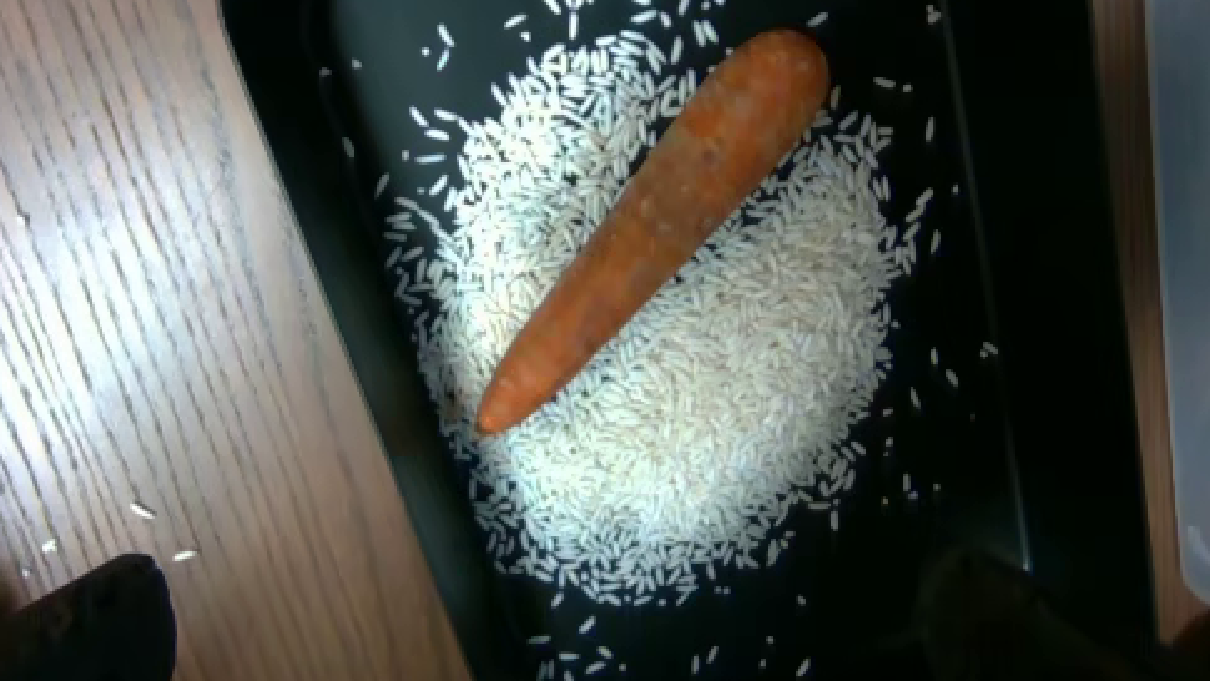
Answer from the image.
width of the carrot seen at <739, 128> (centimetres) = 2.2
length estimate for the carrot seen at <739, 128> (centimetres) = 12.7
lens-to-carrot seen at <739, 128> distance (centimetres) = 19.5
